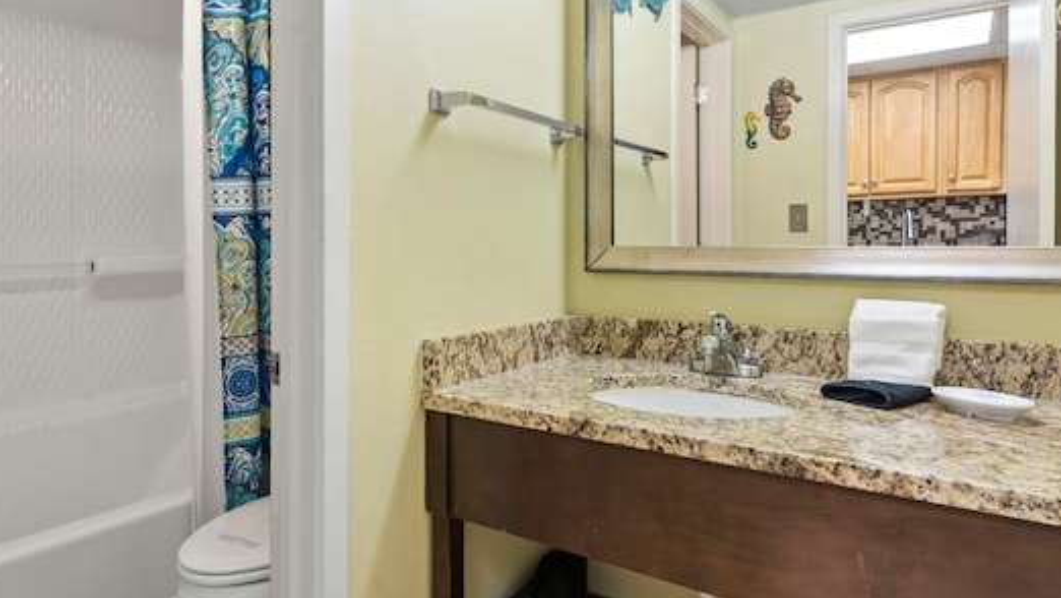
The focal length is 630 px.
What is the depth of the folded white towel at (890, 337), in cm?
117.2
